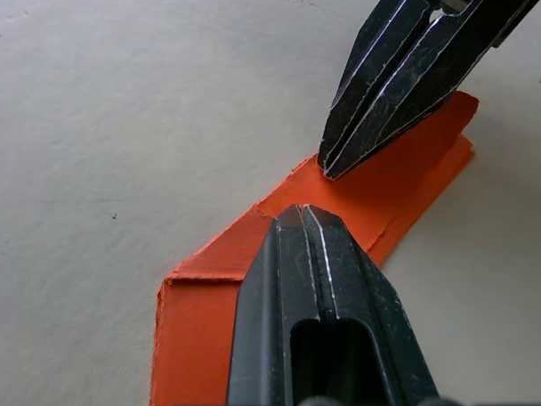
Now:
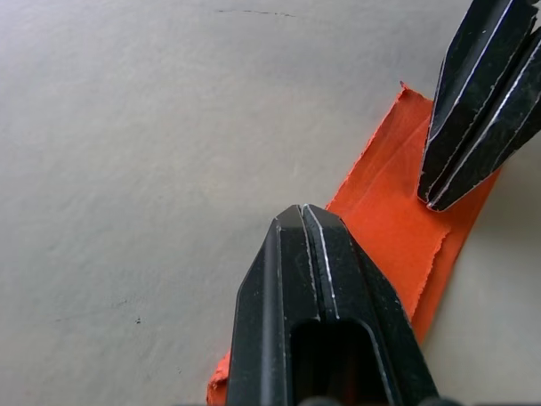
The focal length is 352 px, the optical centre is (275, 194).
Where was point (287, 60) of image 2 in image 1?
[302, 40]
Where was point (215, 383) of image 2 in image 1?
[169, 279]
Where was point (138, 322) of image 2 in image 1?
[115, 217]
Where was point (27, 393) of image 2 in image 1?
[5, 250]
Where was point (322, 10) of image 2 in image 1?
[344, 6]
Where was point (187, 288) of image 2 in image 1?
[165, 199]
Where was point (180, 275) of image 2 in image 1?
[161, 188]
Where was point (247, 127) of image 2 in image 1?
[252, 85]
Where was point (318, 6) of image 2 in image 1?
[341, 3]
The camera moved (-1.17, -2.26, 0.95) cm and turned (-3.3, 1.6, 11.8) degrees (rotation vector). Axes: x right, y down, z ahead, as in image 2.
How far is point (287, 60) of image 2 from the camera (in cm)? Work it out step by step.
In image 1: (302, 40)
Lens distortion: small
Corrected for the turn = (302, 40) rotated by (3.3, -1.6, -11.8) degrees = (258, 14)
Parallax in y = 14 - 60 = -46 px
Pixels from centre = 14 - 194 = -180 px
Depth = (focal length * move down - pixels from centre * move ahead) / parallax = (352 * (-2.26) - (-180) * 0.95) / (-46) = (-795.52 - (-171)) / (-46) = -624.52 / (-46) = 13.6 cm
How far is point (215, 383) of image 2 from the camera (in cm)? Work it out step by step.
In image 1: (169, 279)
Lens distortion: small
Corrected for the turn = (169, 279) rotated by (3.3, -1.6, -11.8) degrees = (177, 279)
Parallax in y = 279 - 383 = -104 px
Pixels from centre = 279 - 194 = 85 px
Depth = (focal length * move down - pixels from centre * move ahead) / parallax = (352 * (-2.26) - 85 * 0.95) / (-104) = (-795.52 - 80.75) / (-104) = -876.27 / (-104) = 8.4 cm
